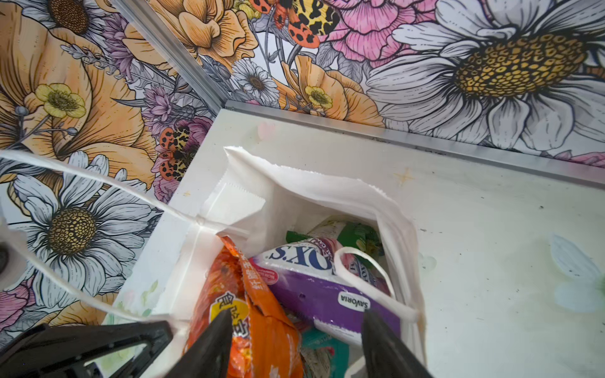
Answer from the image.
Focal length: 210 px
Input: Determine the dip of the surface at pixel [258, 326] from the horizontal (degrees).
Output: 72°
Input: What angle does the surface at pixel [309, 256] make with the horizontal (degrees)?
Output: 43°
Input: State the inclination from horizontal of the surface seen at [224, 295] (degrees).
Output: 25°
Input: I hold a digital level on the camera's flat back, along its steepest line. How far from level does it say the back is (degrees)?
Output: 30°
